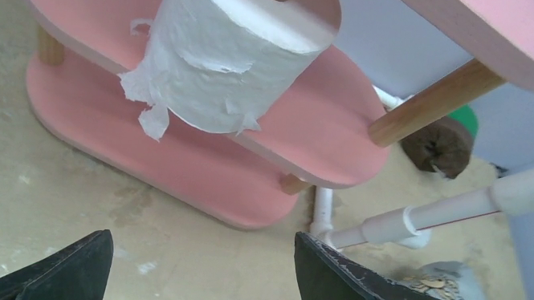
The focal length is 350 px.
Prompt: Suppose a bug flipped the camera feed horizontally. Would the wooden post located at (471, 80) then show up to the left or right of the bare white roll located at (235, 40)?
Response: left

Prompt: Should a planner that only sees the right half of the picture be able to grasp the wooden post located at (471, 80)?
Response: yes

